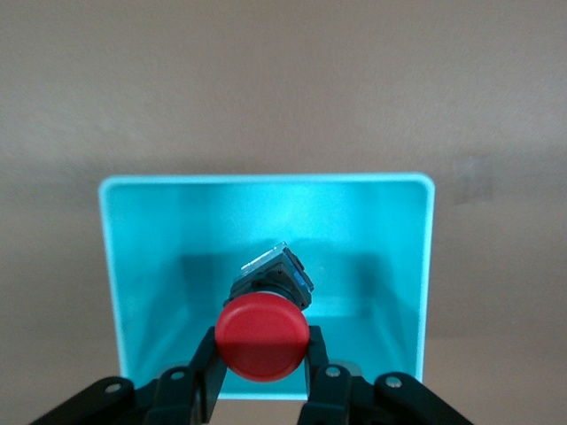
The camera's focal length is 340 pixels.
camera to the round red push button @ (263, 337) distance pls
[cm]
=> 13.6
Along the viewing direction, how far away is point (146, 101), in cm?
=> 20.7
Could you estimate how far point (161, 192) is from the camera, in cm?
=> 19.6
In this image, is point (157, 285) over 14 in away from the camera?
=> No.
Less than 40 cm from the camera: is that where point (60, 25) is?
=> Yes.
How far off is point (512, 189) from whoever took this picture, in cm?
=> 21.1
